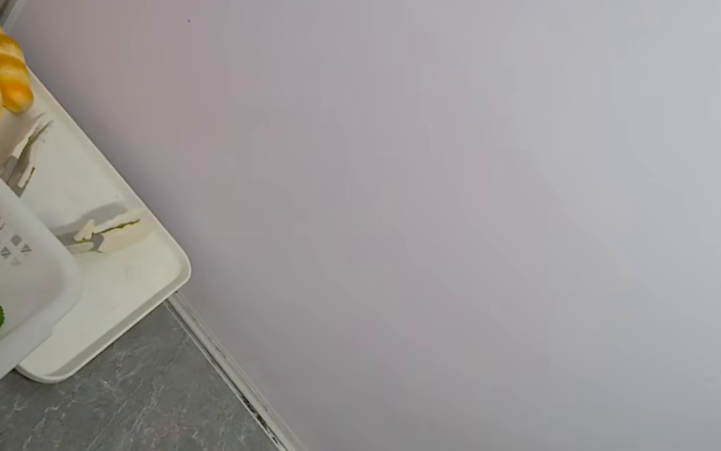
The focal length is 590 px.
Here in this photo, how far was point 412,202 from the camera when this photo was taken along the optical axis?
0.628 m

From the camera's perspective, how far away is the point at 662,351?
601 millimetres

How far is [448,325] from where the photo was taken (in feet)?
2.123

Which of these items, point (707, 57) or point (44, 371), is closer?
point (44, 371)

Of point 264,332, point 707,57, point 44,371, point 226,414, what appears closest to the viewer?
point 44,371

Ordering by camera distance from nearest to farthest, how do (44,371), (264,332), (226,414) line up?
(44,371) < (226,414) < (264,332)

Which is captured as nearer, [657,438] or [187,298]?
[657,438]

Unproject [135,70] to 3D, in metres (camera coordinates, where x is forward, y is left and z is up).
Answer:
(0.669, 0.253, 0.159)

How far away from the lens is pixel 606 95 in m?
0.566

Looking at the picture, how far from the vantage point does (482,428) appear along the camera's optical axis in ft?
2.183

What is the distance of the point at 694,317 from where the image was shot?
587 millimetres

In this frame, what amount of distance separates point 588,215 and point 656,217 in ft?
0.185

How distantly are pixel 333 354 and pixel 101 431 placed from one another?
282mm

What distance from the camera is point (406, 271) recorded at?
646 mm

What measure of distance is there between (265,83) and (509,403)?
0.412 meters

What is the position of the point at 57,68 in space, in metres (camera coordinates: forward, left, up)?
(0.692, 0.356, 0.169)

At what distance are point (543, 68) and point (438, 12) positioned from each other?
106mm

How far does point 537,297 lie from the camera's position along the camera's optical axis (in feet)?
2.029

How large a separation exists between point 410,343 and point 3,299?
16.07 inches

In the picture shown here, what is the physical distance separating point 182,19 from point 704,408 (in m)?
0.643

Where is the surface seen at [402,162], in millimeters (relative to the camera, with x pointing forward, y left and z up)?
(621, -39, 56)

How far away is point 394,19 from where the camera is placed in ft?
1.946
